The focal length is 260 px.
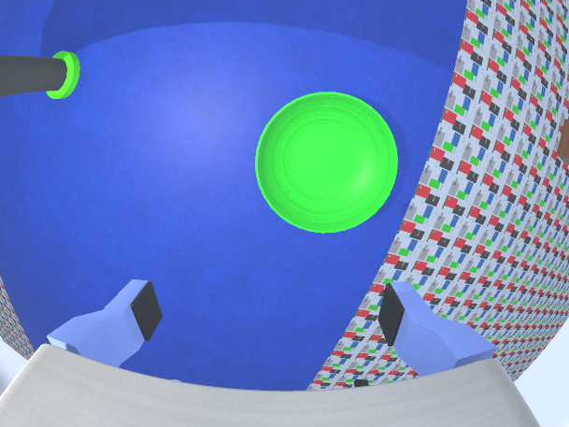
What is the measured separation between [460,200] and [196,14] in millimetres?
1626

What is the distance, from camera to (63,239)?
43.4 centimetres

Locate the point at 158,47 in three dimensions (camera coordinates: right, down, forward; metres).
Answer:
(-0.191, -0.252, 0.307)

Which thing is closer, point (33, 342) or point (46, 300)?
point (46, 300)

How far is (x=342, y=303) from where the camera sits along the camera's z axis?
47.0 centimetres

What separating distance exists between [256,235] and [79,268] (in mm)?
435

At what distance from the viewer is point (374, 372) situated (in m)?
1.959

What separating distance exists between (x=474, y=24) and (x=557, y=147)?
1176mm

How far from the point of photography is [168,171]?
0.381 meters

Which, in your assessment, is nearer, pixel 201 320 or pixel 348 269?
pixel 348 269

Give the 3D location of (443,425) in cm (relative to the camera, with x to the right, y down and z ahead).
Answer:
(3.1, 4.2, 3.3)

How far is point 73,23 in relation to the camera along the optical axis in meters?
0.272

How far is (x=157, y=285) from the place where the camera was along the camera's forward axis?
1.524ft

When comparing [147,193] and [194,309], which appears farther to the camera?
[194,309]

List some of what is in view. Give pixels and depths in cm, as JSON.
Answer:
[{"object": "bowl", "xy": [326, 162], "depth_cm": 37.0}]

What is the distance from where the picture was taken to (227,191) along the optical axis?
39.2 cm

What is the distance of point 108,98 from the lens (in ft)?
1.093

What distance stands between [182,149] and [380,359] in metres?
2.246
